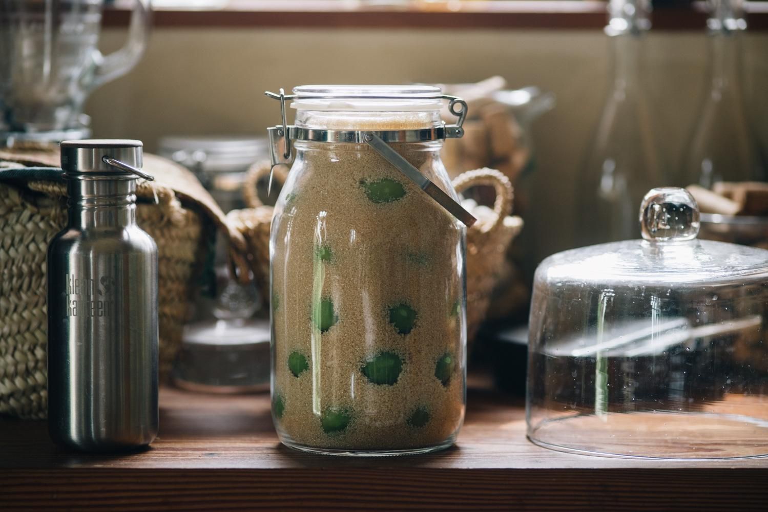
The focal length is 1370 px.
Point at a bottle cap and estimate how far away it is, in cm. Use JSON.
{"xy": [103, 157], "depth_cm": 89.6}
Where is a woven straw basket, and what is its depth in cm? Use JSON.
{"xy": [478, 235], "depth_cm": 107.2}
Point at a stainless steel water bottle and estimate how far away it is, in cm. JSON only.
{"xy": [103, 305], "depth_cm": 90.6}
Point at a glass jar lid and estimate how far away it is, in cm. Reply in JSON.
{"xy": [214, 152], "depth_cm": 124.9}
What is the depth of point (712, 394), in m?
0.957
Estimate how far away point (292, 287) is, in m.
0.917
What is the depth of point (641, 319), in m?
0.948
